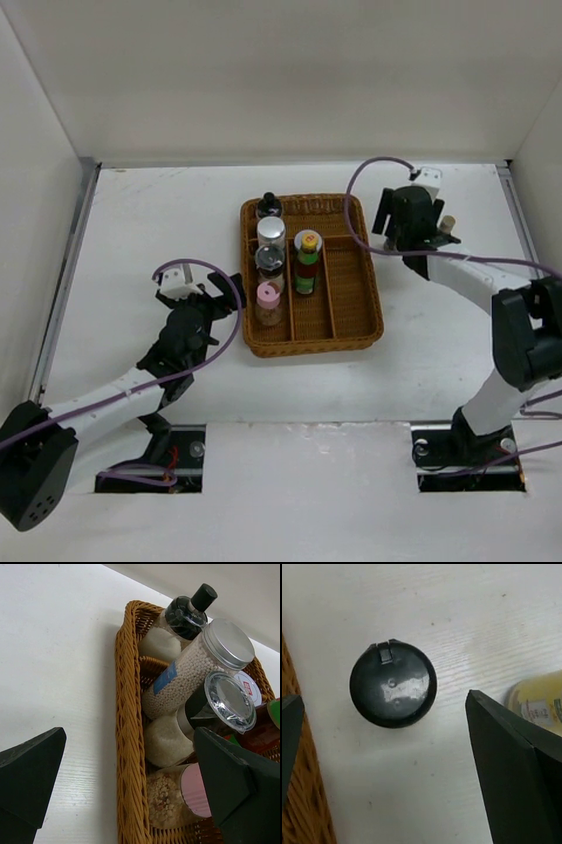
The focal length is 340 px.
Query: Along the gripper's pointing direction, would the dark grey-capped bottle at (393, 685) lie beyond a 2 cm advance? Reply YES or NO.
Result: NO.
Query: How far across, left or right, is the dark grey-capped bottle at (393, 685) from the jaws, in cm?
Result: right 0.5
